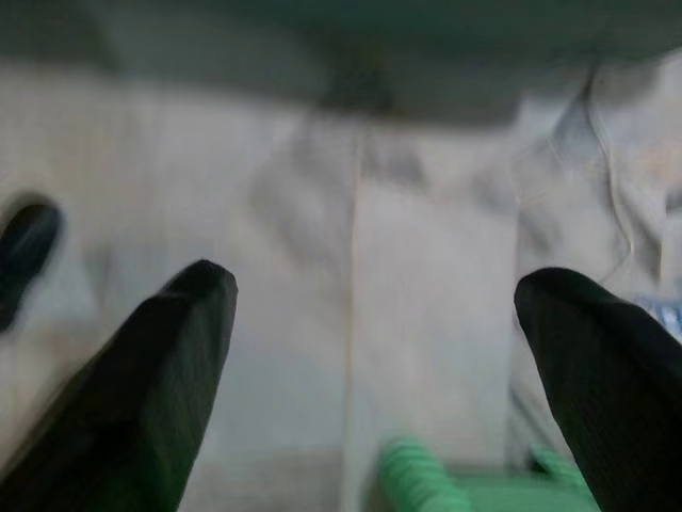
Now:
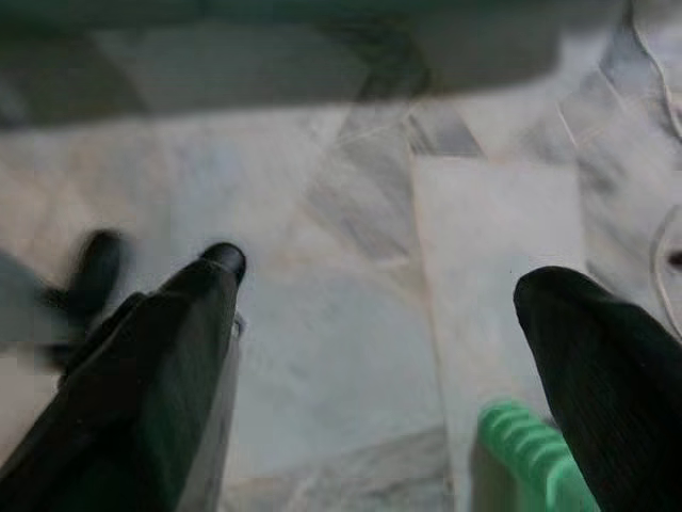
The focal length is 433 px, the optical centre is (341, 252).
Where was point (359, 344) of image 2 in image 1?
[270, 351]
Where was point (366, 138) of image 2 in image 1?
[318, 148]
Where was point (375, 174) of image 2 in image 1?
[321, 185]
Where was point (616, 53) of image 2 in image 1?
[568, 127]
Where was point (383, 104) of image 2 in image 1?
[342, 119]
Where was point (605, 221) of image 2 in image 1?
hidden
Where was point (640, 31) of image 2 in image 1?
[597, 111]
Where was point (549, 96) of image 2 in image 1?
[502, 150]
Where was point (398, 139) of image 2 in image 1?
[350, 156]
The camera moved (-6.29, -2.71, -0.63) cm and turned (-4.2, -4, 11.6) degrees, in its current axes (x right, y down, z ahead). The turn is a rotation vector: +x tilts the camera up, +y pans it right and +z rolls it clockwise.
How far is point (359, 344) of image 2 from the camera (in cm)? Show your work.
Same point in image 1: (270, 351)
Lens distortion: small
Without the rotation = (270, 351) rotated by (4.2, 4, -11.6) degrees = (319, 327)
Shift in x = 319 - 359 = -40 px
Pixels from centre = 319 - 341 = -22 px
Depth = (focal length × move right - pixels from centre × move ahead) / shift = (433 × (-6.29) - (-22) × (-0.63)) / (-40) = (-2723.57 - 13.86) / (-40) = -2737.43 / (-40) = 68.4 cm
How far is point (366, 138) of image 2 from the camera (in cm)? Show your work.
Same point in image 1: (318, 148)
Lens distortion: small
Without the rotation = (318, 148) rotated by (4.2, 4, -11.6) degrees = (324, 118)
Shift in x = 324 - 366 = -42 px
Pixels from centre = 324 - 341 = -17 px
Depth = (focal length × move right - pixels from centre × move ahead) / shift = (433 × (-6.29) - (-17) × (-0.63)) / (-42) = (-2723.57 - 10.71) / (-42) = -2734.28 / (-42) = 65.1 cm
